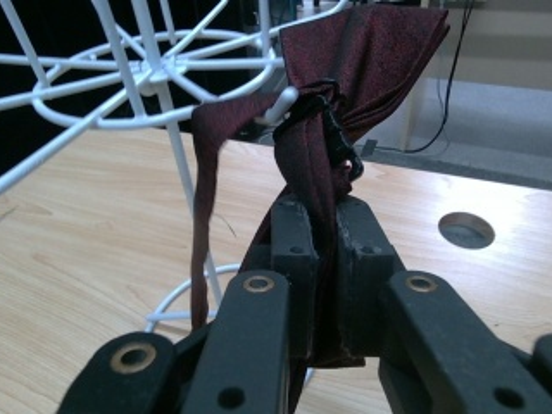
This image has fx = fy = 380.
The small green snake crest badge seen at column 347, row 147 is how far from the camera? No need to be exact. I can't tell, because I don't see any small green snake crest badge.
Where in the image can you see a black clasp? column 345, row 144
